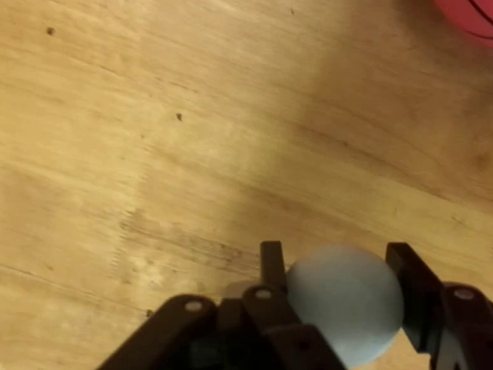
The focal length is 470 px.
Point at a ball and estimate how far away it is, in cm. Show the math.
Location: (344, 295)
Edges: (309, 255), (392, 341)
Size in the image = sqrt((392 - 309)^2 + (341 - 255)^2) = 120 px
Real size: about 3.7 cm
Distance = focal length * real size / size in the image = 470 * 3.7 / 120 = 14.5 cm
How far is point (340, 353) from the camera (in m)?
0.14
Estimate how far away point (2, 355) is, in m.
0.36
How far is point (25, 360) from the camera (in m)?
0.36
